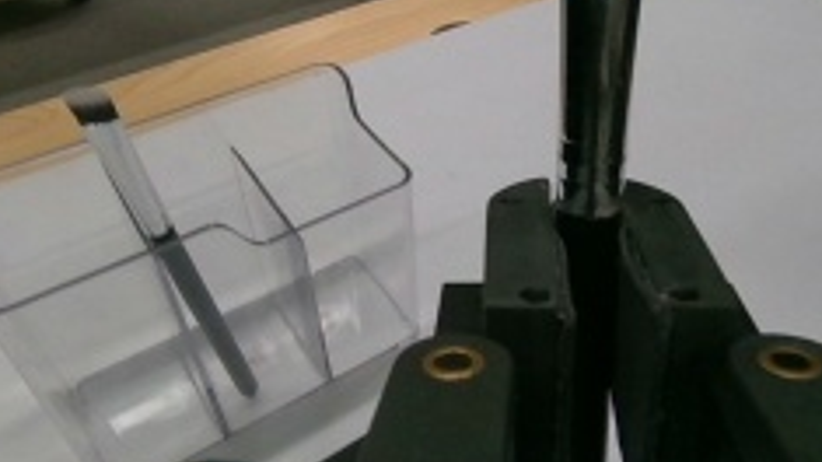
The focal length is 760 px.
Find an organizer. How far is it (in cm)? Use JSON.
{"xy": [61, 302], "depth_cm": 20.1}
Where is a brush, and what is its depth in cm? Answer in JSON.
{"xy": [89, 103], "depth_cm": 17.3}
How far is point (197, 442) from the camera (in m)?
0.267
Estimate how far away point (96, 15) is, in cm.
170.4
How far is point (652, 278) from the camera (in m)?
0.084
